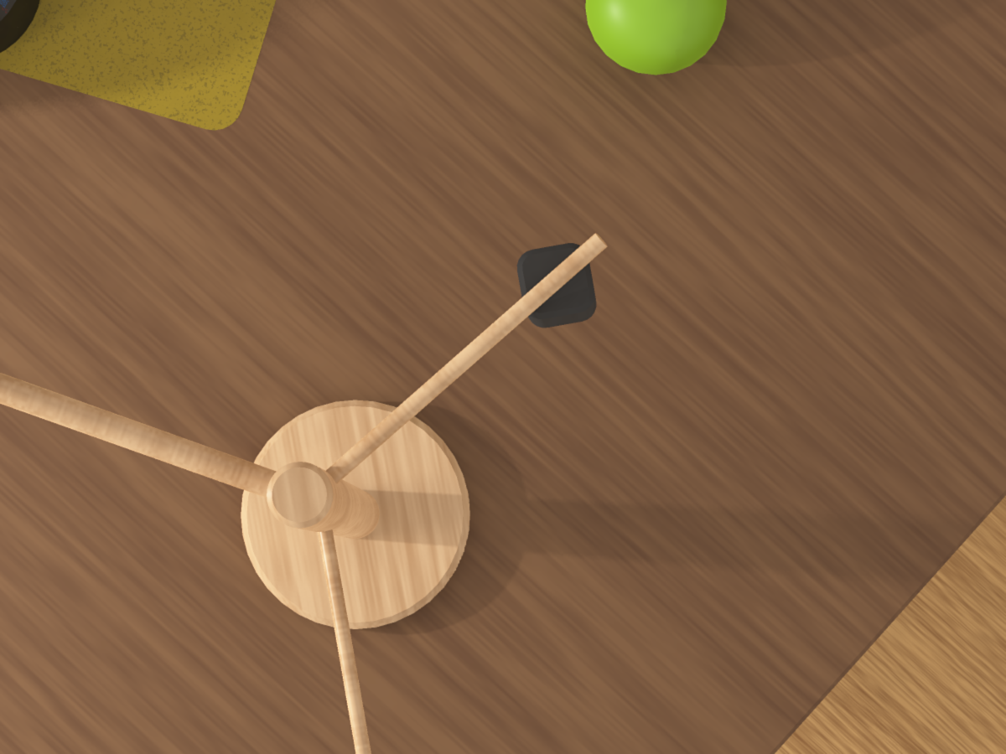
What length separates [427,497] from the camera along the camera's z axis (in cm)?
112.2

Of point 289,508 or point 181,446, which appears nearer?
point 289,508

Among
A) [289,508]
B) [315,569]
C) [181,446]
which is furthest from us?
[315,569]

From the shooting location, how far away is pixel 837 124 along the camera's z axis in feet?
3.769

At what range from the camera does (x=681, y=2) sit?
109.4 centimetres

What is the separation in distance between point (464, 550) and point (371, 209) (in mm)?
167

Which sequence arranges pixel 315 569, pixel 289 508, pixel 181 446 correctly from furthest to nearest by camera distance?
pixel 315 569, pixel 181 446, pixel 289 508

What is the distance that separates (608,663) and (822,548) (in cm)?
11.4

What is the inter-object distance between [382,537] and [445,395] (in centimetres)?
7.4

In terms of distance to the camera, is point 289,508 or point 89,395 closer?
point 289,508

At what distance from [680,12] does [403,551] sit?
10.90 inches

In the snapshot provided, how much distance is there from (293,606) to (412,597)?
5.5 cm

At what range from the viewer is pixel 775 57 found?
3.778 feet

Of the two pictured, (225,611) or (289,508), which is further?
(225,611)

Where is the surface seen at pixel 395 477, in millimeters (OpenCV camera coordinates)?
(-50, 46, 1123)

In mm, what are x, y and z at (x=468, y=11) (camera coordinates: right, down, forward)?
(-17, -174, 1154)

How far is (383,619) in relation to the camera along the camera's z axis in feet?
3.668

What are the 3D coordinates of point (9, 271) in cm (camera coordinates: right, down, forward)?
(-23.3, -5.0, 114.5)

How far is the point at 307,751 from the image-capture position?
1127 millimetres

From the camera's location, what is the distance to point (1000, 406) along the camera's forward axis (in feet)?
3.733

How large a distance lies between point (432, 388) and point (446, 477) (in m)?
0.274

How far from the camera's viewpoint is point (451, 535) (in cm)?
112.0

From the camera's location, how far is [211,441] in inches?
44.81
